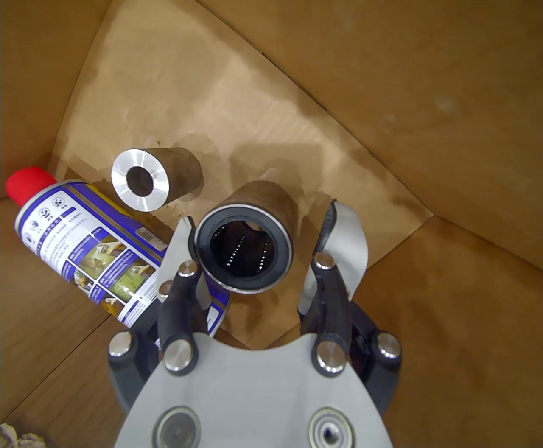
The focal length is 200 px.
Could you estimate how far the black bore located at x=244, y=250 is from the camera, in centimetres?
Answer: 12.3 centimetres
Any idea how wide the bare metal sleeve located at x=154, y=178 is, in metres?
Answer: 0.037 metres
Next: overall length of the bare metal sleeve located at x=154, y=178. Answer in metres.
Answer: 0.061 metres
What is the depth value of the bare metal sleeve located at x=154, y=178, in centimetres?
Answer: 11.8 centimetres
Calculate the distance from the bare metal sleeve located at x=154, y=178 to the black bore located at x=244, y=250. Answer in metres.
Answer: 0.068 metres
